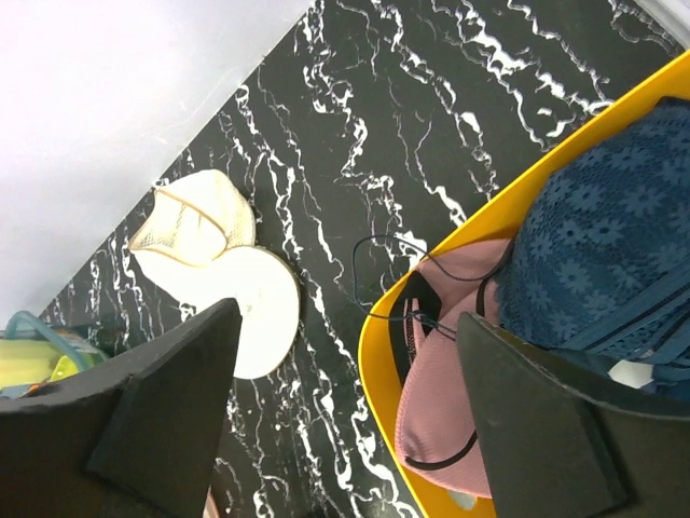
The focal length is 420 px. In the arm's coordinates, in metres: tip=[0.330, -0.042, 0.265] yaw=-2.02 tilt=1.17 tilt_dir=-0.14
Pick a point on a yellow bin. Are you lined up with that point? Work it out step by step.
Yellow bin: pixel (499, 218)
Going straight down, the gripper lands at: (522, 334)
Offset right in the picture ≈ 0.017 m (measured parallel to the ground, though from here the point appears left of the landing spot)
Offset up in the picture ≈ 0.070 m
Picture right, in the arm's axes = (cos(yaw), sin(yaw)) = (cos(-2.02), sin(-2.02)) = (-0.434, -0.901)
Picture up, in the arm's axes = (-sin(yaw), cos(yaw)) = (0.901, -0.434)
Move = offset right * picture right + offset up * picture up = 0.017 * (-0.434, -0.901) + 0.070 * (0.901, -0.434) = (0.056, -0.046) m
Goal = tip + move = (0.330, -0.042) + (0.056, -0.046) = (0.386, -0.088) m
Length of the move = sqrt(0.056^2 + (-0.046)^2) = 0.072 m
Lined up (within 0.02 m)? 0.072 >= 0.02, so no
